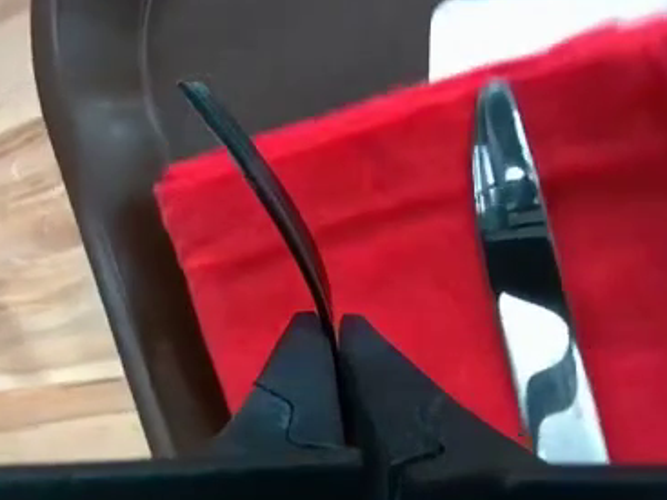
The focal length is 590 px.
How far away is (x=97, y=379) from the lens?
0.644 feet

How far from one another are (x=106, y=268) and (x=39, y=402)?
0.087 m

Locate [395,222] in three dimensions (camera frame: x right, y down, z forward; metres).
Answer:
(0.013, -0.006, 0.132)

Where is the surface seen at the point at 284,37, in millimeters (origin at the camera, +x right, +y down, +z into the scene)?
(-13, -53, 146)

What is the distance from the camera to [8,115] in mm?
186

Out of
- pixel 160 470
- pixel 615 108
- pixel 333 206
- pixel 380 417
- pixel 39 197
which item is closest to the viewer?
pixel 160 470

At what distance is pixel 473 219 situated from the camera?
126 millimetres

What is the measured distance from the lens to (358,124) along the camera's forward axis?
13.0cm

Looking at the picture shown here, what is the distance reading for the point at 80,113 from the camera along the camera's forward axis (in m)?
0.156

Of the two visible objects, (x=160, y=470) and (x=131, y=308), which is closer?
(x=160, y=470)

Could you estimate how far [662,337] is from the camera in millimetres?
120

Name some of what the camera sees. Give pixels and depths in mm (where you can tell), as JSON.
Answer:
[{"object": "white card", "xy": [558, 13], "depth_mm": 124}, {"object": "thin dark curved utensil", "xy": [248, 168]}, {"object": "silver knife", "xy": [524, 277], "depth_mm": 122}, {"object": "folded red napkin", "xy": [433, 259], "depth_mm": 132}]

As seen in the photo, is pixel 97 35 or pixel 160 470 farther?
pixel 97 35

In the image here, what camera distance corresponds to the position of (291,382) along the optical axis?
76 mm

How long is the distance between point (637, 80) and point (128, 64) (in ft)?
0.415

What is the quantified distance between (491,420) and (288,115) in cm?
8.7

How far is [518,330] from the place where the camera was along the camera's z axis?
0.408 feet

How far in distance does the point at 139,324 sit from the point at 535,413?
3.98 inches
